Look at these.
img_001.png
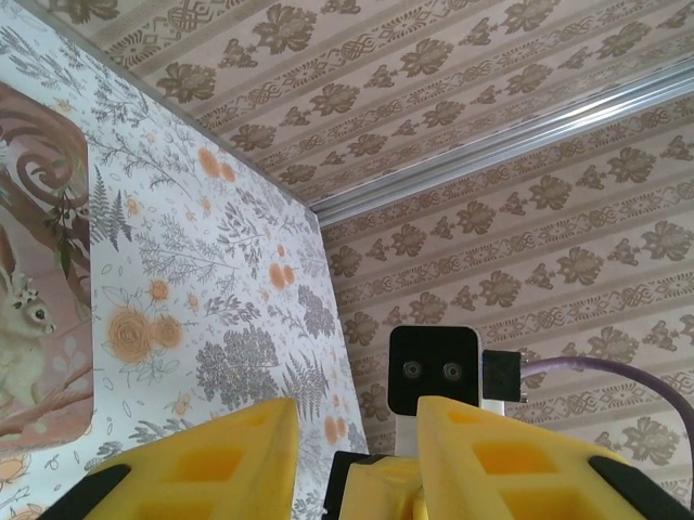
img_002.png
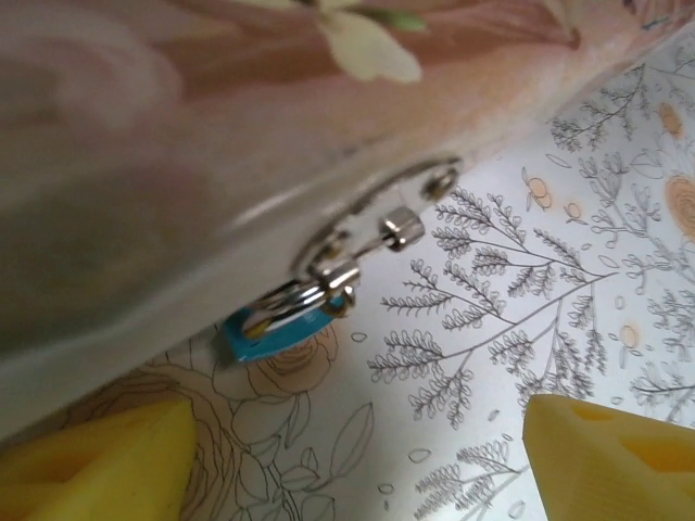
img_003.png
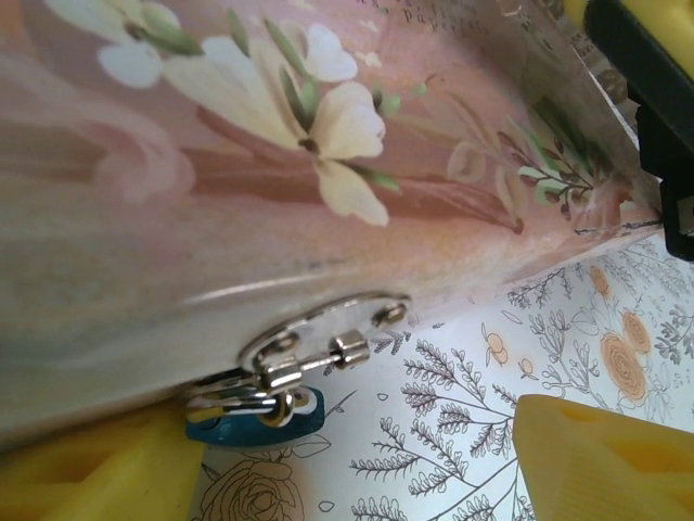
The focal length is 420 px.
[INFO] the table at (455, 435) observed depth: 14.9 centimetres
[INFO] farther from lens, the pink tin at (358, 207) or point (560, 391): Point (560, 391)
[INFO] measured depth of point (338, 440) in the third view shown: 12.5 centimetres
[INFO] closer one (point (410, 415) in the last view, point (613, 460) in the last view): Point (613, 460) in the last view
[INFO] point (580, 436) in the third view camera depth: 7.1 centimetres
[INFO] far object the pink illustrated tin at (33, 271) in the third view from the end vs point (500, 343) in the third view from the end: Point (500, 343) in the third view from the end
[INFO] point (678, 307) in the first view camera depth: 65.1 centimetres
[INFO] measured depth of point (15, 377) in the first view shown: 17.6 centimetres
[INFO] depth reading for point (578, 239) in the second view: 17.2 centimetres
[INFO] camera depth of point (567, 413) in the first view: 67.3 centimetres
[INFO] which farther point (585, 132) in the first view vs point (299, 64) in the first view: Point (585, 132) in the first view
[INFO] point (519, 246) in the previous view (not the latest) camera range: 15.7 centimetres
